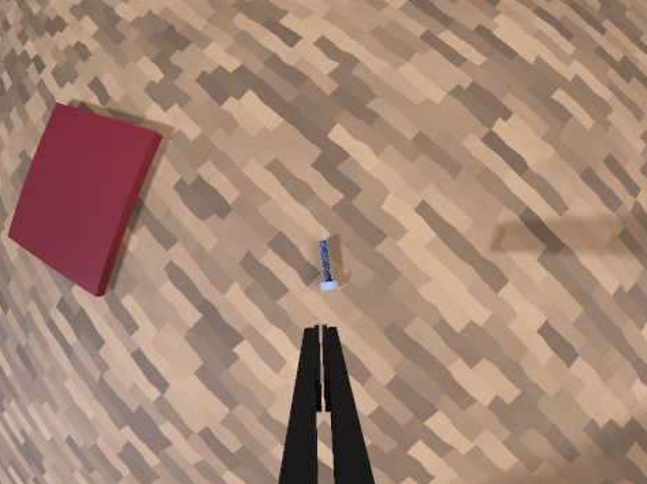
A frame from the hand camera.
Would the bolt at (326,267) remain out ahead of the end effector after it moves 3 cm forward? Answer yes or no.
yes
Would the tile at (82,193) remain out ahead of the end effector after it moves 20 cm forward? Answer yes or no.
no
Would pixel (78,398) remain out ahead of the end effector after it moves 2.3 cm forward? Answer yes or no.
yes
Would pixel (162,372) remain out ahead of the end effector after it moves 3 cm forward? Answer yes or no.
yes
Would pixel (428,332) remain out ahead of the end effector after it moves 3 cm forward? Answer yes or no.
yes
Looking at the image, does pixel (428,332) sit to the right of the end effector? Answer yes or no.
yes
